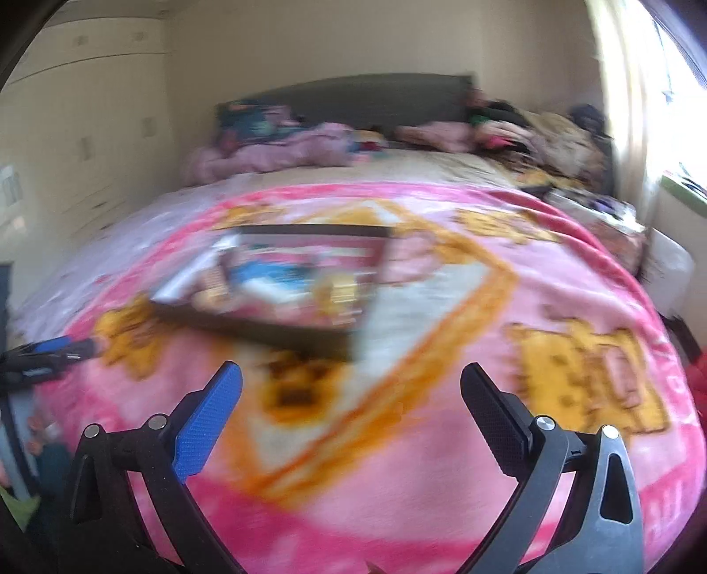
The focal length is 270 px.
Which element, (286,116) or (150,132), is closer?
(286,116)

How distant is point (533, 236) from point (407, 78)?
6.171 ft

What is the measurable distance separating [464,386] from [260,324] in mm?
193

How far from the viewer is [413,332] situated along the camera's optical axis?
0.262 meters

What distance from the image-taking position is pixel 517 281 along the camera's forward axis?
313mm

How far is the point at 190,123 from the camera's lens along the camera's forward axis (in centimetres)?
206.4

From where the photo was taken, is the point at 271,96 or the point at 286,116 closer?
the point at 286,116

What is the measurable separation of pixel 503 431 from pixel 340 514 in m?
0.134

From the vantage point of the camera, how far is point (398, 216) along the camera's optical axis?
0.536 m

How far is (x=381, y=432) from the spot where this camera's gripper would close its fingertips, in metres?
0.089

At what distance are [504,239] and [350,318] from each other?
0.339m

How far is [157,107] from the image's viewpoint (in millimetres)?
1781

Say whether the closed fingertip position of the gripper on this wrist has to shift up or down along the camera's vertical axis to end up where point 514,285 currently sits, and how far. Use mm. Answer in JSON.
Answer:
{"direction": "up", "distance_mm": 44}

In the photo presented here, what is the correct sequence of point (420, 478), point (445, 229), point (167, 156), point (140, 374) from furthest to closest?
point (167, 156)
point (445, 229)
point (140, 374)
point (420, 478)

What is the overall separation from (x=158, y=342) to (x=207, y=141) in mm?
2742

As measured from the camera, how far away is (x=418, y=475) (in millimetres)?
150

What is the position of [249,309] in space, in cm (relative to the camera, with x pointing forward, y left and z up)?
(30.2, 11.8, -2.2)

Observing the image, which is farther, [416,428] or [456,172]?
[456,172]

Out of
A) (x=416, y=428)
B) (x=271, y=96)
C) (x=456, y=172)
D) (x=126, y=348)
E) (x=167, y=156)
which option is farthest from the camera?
(x=167, y=156)

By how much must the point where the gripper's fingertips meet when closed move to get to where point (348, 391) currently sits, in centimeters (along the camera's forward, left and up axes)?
(8.7, 0.3, -4.8)

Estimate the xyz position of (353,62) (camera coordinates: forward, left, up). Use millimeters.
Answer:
(1636, -24, 1856)

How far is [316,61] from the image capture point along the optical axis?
1662 mm

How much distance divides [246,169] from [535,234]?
55.46 inches

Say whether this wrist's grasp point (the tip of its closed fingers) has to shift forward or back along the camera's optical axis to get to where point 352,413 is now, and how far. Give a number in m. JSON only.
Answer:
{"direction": "forward", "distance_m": 0.070}

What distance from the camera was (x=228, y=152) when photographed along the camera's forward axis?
1.340 meters

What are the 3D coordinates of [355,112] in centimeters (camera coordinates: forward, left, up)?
(172.8, -3.9, 134.1)

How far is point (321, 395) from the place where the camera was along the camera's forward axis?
8.49 inches
